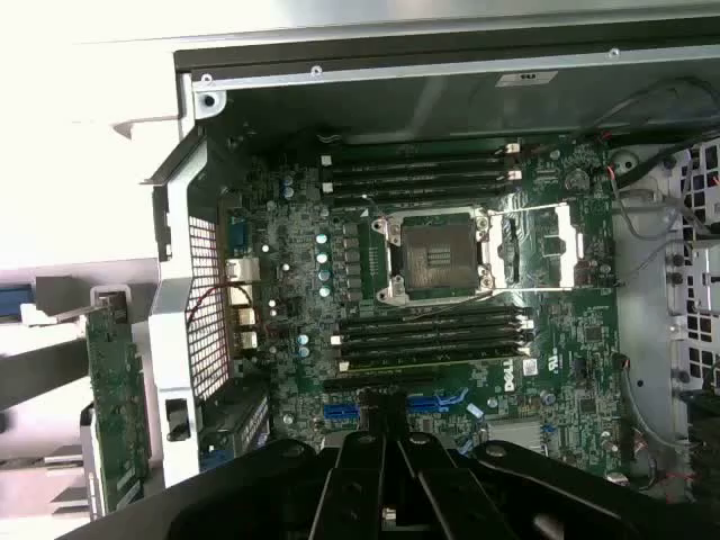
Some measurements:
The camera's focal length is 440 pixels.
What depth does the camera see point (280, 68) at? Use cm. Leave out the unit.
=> 20.0
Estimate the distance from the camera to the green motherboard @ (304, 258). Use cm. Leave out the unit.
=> 34.7
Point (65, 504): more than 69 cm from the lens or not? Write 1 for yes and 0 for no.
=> 0
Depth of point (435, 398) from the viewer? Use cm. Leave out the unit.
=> 34.9
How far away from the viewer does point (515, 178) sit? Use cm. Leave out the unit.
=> 33.8
